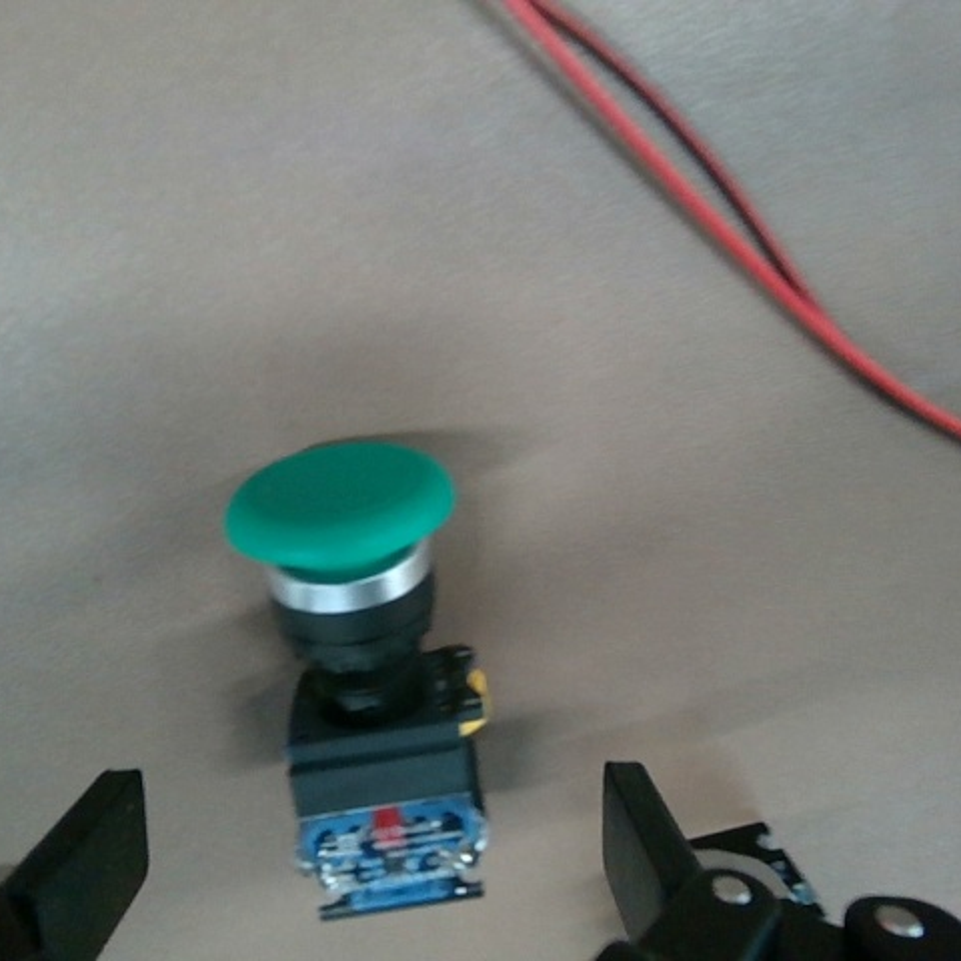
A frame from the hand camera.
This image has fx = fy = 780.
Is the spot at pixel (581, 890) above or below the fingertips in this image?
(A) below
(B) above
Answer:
(A)
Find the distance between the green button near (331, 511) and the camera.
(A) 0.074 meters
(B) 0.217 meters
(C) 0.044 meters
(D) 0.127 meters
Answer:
(D)
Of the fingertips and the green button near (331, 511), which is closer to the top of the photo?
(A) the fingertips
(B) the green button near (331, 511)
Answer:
(B)
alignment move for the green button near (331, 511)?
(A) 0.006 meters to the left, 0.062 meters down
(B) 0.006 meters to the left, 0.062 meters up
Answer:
(B)
